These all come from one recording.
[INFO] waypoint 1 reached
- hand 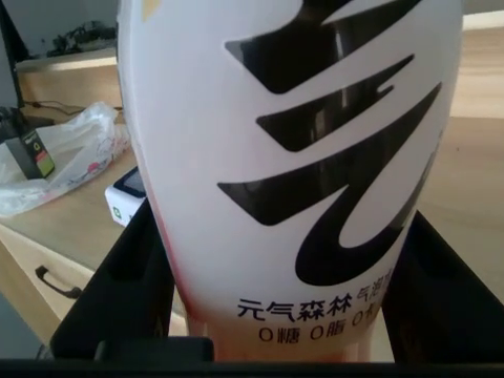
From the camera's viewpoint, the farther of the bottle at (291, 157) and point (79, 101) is point (79, 101).
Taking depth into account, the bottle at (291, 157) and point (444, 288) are 5.0 centimeters apart.
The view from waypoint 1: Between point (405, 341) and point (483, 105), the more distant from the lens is point (483, 105).
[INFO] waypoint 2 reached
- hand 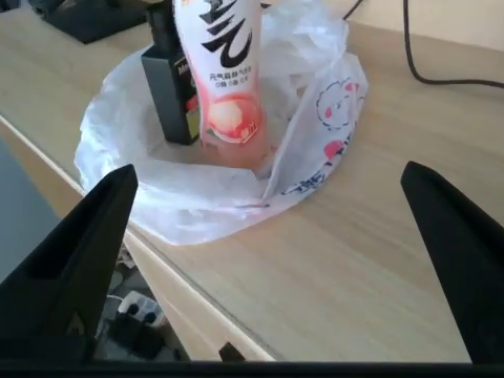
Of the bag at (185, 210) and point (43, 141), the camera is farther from point (43, 141).
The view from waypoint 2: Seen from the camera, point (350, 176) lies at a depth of 30.8 centimeters.
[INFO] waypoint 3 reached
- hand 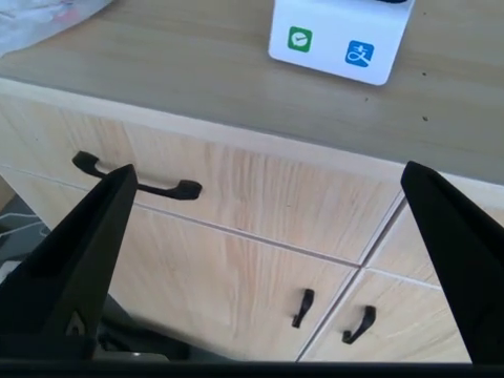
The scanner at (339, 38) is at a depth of 24.2 centimeters.
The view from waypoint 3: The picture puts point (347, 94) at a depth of 25.3 centimeters.
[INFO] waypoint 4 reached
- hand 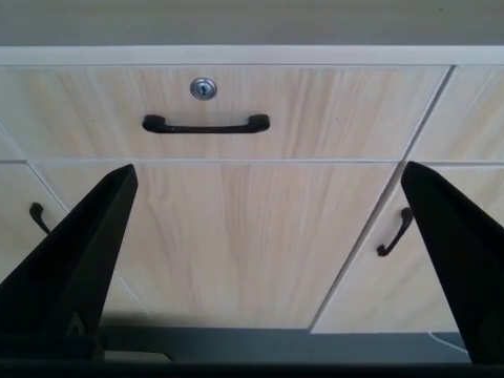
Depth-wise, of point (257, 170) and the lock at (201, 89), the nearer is the lock at (201, 89).
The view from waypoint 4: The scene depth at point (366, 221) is 52.4 centimeters.
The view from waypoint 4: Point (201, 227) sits 52.1 centimeters from the camera.
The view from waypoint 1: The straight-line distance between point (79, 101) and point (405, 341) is 122.6 centimeters.
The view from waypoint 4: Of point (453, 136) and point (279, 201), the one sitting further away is point (279, 201).
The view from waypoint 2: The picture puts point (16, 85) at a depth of 50.1 centimeters.
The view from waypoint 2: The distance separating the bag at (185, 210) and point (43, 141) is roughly 26.3 centimeters.
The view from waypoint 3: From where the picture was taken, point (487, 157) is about 22.2 centimeters away.
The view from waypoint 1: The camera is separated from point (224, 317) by 8.0 centimeters.
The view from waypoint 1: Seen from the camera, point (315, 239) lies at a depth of 6.6 centimeters.
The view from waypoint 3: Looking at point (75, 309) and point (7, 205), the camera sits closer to point (75, 309).
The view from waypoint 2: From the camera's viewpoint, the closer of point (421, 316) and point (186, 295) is point (421, 316).
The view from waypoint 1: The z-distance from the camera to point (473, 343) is 6.5 centimeters.
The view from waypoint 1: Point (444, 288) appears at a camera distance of 7.7 centimeters.
